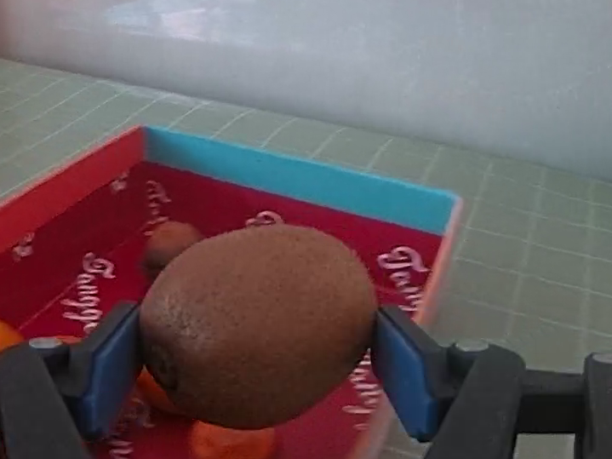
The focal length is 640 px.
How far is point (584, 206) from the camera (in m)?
0.366
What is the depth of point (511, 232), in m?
0.339
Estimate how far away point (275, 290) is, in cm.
11.9
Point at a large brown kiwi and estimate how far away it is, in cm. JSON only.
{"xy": [257, 320], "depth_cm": 11.5}
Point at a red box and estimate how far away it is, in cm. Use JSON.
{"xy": [54, 255], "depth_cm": 27.6}
